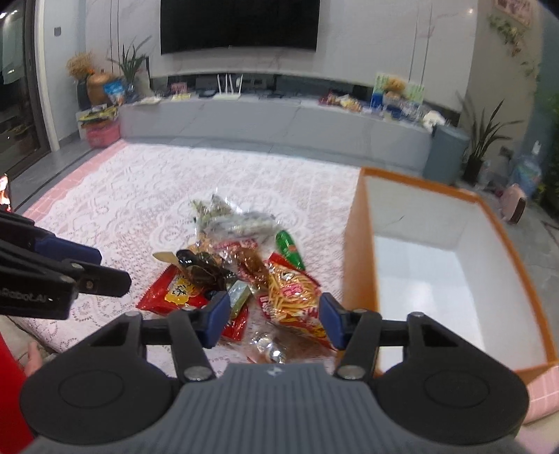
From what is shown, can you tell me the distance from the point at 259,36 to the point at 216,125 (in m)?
0.73

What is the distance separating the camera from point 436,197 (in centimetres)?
35.0

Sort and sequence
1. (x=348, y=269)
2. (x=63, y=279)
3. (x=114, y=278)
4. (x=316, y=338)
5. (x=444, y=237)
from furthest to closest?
(x=444, y=237) > (x=348, y=269) > (x=316, y=338) > (x=114, y=278) > (x=63, y=279)

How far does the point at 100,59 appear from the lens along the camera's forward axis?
1642 mm

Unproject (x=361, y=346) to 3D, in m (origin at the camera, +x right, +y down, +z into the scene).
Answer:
(0.025, 0.033, 0.071)

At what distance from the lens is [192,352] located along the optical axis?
68 millimetres

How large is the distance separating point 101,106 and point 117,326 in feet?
8.03

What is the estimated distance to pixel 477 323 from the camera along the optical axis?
0.912ft

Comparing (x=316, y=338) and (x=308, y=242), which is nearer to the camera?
(x=316, y=338)

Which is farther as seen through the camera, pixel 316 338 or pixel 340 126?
pixel 340 126

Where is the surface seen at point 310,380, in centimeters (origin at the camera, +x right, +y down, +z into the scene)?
(0.8, 3.3, 5.3)

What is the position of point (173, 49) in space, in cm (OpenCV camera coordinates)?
(-79.3, -144.6, 153.3)

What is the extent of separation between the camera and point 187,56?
64.55 inches

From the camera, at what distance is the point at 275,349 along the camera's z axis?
234 mm

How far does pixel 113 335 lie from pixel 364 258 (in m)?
0.22

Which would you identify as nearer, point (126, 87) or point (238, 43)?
point (238, 43)

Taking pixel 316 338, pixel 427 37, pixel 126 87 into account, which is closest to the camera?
pixel 316 338

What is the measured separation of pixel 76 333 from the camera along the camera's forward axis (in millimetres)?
244

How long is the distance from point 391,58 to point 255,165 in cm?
158.8

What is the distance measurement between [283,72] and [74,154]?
1942mm

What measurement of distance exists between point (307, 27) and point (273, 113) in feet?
2.21

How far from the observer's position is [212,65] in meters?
1.68

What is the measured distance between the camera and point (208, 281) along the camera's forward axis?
0.27 metres
